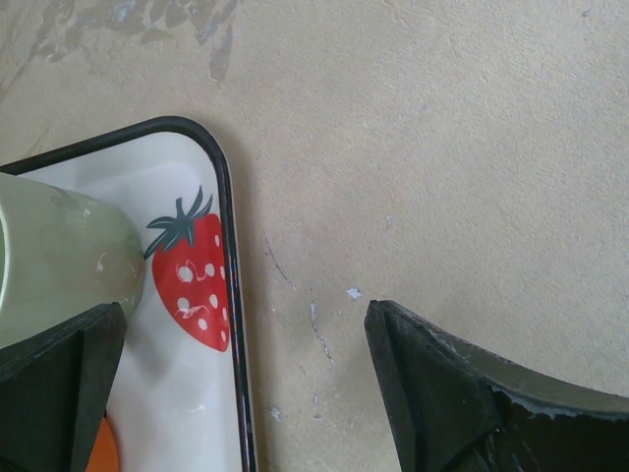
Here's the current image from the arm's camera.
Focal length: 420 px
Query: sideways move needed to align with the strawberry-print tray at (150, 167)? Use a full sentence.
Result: For the fingers to line up with the strawberry-print tray, the hand should shift 6.0 cm to the left.
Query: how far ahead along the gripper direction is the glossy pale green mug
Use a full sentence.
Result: Looking down the gripper's axis, the fingertips are behind the glossy pale green mug by 2.2 cm.
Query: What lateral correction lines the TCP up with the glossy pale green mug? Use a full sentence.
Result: The arm's lateral step to align the jaws with the glossy pale green mug is 9.0 cm to the left.
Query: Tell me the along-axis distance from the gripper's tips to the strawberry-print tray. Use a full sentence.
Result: The gripper's remaining advance to be level with the strawberry-print tray is 11.3 cm.
